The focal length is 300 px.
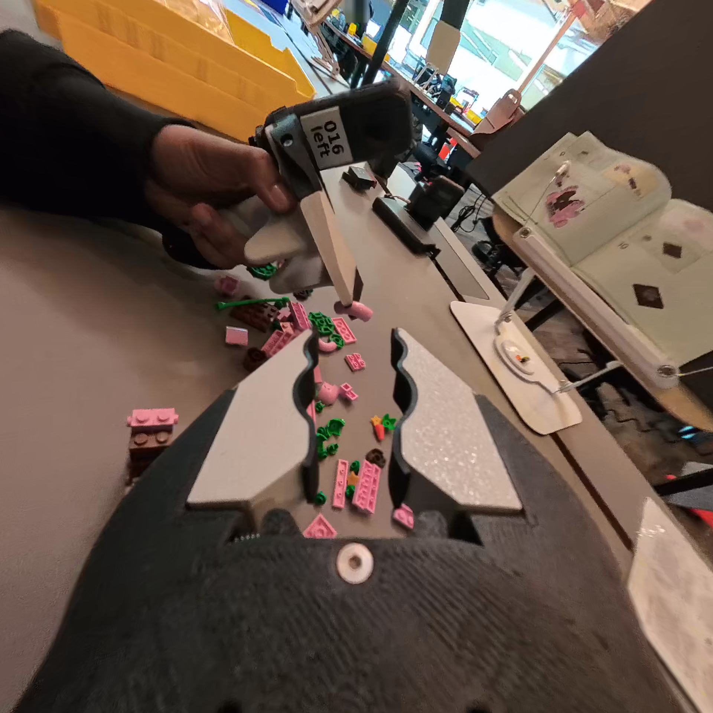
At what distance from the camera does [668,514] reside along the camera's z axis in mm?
410

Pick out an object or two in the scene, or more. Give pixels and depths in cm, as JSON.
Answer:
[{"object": "stand", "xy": [594, 287], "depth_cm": 30.4}]

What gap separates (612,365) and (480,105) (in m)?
6.371

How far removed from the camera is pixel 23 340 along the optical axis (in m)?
0.168

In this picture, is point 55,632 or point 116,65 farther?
point 116,65

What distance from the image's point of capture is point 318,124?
222 mm

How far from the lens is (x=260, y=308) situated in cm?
26.6

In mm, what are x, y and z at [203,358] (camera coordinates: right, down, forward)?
(-109, 2, 214)

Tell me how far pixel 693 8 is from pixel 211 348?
569 millimetres

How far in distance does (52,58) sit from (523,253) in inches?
16.69

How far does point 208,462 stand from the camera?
0.232 ft

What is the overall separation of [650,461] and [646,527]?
2.691 m

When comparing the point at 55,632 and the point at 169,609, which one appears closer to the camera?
the point at 169,609

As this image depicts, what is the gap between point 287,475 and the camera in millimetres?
68

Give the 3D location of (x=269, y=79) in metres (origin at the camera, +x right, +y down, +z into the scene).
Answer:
(-0.115, -0.366, 0.395)

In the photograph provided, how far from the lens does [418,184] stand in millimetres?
632

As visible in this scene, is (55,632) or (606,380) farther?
(606,380)

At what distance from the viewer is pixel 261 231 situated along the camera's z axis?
18.3cm
